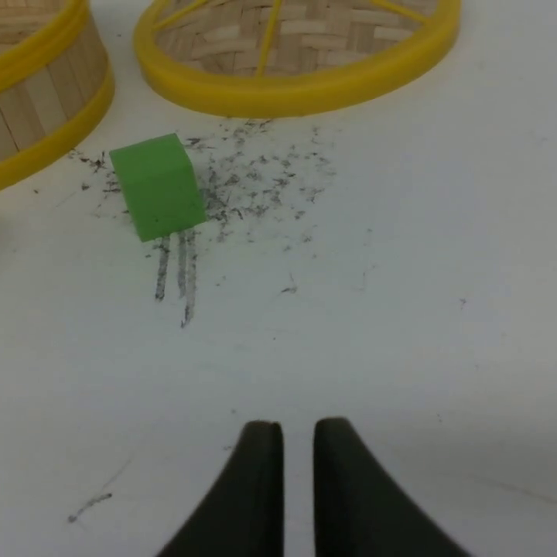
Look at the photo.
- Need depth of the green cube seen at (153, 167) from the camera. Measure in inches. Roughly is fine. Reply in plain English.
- The camera is separated from the green cube seen at (153, 167) by 13 inches.
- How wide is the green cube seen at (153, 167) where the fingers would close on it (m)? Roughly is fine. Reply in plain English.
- Edge to edge, the green cube seen at (153, 167) spans 0.03 meters.
